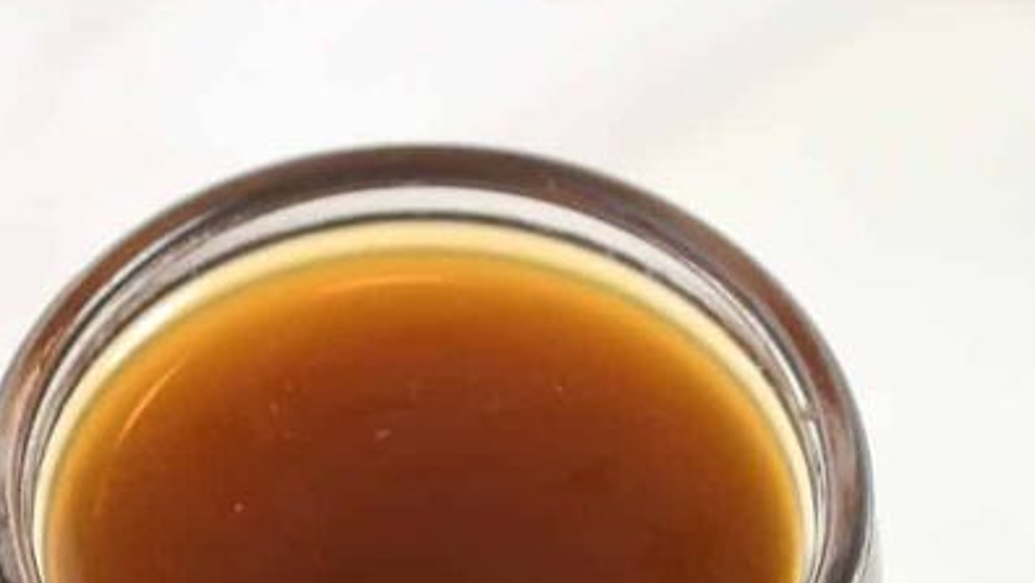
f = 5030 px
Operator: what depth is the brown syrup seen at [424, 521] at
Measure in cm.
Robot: 27.8 centimetres.
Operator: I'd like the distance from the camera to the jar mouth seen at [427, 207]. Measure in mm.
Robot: Estimated at 288 millimetres.
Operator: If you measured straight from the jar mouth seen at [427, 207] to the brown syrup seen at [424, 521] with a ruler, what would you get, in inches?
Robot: It's about 0.8 inches.
